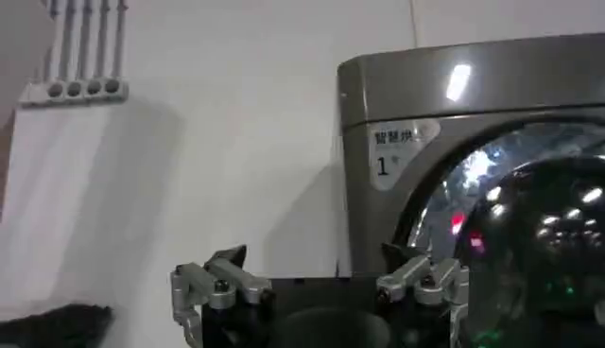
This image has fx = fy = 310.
Operator: How far is the surface at (143, 292) from where the picture was taken in m? Digits only.
Robot: 1.27
Operator: Is the machine at (472, 86) nearer to the camera than the surface at (99, 57), or the other way round? If it isn't there, say can't see it.
Robot: machine at (472, 86)
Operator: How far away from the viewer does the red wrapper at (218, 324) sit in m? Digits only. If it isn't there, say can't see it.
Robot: can't see it
Operator: Is the surface at (198, 155) less than 3 m away from where the picture was taken? Answer yes or no.
Robot: yes
